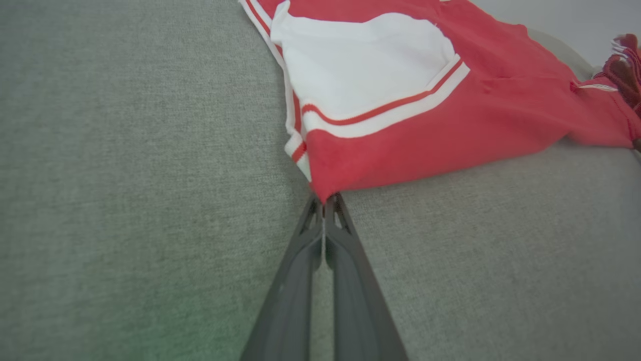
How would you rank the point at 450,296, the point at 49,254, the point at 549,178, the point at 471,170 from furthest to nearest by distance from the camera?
the point at 549,178
the point at 471,170
the point at 450,296
the point at 49,254

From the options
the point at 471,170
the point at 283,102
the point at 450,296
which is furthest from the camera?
the point at 471,170

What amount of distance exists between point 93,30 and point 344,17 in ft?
0.57

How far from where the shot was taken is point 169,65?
0.13 meters

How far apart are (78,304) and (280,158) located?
96mm

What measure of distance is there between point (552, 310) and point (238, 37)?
0.26 m

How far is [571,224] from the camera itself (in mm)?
169

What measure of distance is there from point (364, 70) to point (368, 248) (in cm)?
12.7

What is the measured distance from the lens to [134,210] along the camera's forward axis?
98mm

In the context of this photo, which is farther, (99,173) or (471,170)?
(471,170)

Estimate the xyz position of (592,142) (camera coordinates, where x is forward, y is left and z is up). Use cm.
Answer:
(23.4, -27.8, 5.0)

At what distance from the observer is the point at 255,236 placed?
10.5 centimetres

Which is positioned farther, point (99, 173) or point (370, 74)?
point (370, 74)

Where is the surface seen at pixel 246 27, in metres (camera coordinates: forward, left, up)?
(0.168, 0.052, 0.115)

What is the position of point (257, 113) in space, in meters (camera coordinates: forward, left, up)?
(0.133, 0.035, 0.043)

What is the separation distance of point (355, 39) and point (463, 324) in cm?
20.3

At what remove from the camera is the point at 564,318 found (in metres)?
0.14

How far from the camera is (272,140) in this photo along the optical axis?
5.02 inches

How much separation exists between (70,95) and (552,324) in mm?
286

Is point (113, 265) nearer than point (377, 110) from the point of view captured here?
Yes

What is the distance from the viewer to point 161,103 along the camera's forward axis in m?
0.12

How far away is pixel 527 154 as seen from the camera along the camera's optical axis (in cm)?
18.9

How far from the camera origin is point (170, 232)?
3.84 inches
